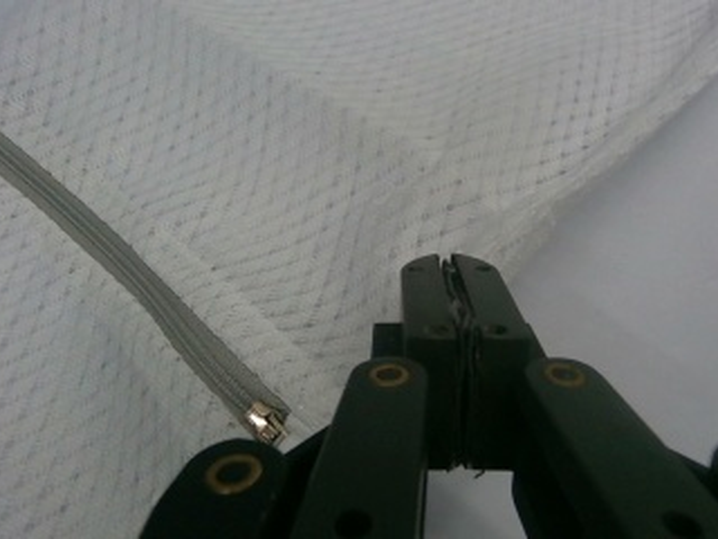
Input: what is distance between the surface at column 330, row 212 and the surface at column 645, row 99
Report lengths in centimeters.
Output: 11.2cm
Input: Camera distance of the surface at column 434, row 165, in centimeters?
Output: 16.2cm
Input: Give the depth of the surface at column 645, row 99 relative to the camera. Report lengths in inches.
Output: 6.1in
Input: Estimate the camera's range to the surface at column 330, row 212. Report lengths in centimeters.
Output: 16.7cm
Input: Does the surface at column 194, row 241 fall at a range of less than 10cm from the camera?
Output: no
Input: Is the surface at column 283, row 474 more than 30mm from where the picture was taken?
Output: yes
